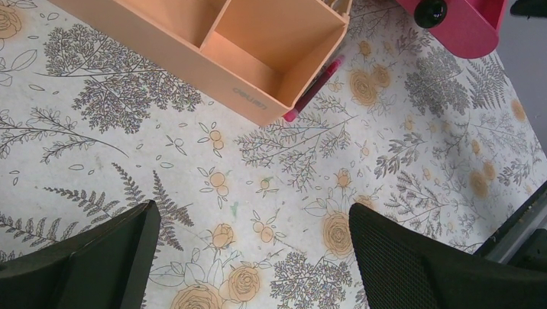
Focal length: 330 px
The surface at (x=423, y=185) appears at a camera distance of 391 mm.
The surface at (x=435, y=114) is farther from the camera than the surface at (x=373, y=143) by 77 mm.
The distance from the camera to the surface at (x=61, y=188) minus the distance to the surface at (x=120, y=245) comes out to 97 mm.
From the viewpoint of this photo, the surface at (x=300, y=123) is 319 mm away.
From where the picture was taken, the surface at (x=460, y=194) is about 423 mm away.
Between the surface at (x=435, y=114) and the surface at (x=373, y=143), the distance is 135 mm.
